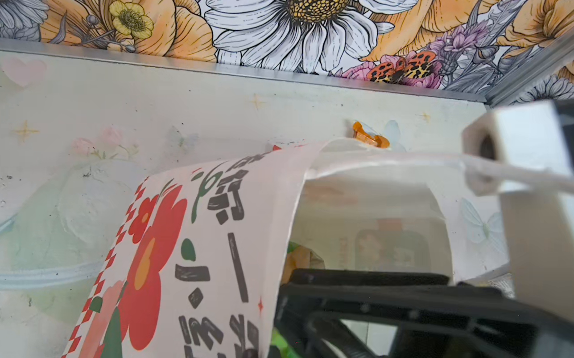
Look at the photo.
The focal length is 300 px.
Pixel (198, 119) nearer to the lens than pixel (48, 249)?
No.
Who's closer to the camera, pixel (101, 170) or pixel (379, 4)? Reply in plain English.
pixel (101, 170)
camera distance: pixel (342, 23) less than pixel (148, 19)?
No.
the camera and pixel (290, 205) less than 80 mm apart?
No.
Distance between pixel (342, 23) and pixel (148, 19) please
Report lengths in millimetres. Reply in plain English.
Around 317 mm, point to point.
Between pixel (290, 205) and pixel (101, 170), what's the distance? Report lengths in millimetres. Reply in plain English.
I get 368 mm.
